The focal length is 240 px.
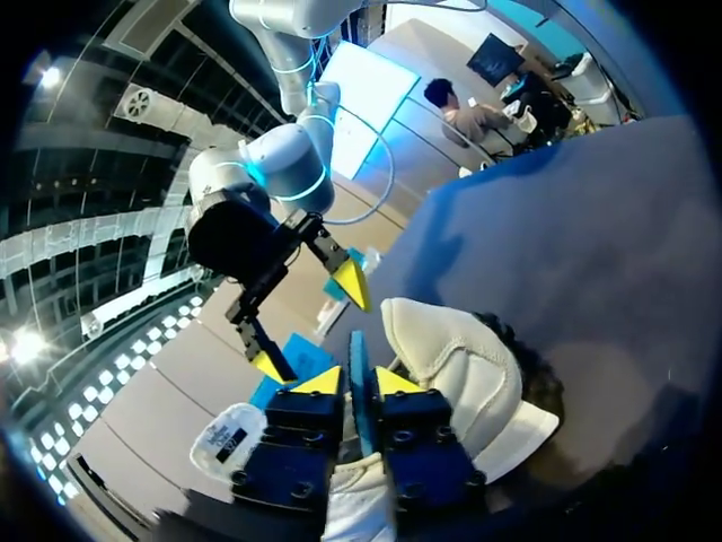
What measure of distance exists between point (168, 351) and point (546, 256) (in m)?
2.561

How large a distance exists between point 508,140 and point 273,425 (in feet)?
6.498

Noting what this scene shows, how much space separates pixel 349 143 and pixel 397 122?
18.81 inches

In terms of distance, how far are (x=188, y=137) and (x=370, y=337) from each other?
5.073 metres

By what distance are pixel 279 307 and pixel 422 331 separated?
263.2 centimetres

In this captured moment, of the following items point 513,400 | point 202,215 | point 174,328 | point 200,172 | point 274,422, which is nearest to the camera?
point 274,422

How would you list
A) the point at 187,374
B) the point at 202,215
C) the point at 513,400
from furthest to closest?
1. the point at 187,374
2. the point at 202,215
3. the point at 513,400

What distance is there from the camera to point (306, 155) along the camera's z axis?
12.14 inches

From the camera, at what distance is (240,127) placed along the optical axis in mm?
4133

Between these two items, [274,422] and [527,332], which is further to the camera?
[527,332]

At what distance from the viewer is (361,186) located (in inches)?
80.44

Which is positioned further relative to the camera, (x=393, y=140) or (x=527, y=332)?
(x=393, y=140)

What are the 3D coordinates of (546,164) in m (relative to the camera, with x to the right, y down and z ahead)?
(0.262, -0.157, 0.229)

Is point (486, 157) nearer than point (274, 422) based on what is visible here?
No

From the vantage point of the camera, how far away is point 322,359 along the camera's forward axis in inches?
25.36

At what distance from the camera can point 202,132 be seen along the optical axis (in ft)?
10.909

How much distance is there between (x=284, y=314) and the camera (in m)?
2.549

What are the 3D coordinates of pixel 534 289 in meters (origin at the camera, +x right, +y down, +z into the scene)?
(0.156, 0.012, 0.172)

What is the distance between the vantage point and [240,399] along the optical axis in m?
1.860

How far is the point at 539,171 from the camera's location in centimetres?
24.1

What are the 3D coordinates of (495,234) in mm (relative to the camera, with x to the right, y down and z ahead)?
(187, -58, 285)

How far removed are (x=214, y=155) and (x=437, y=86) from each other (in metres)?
1.670

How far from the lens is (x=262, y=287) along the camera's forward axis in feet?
0.720
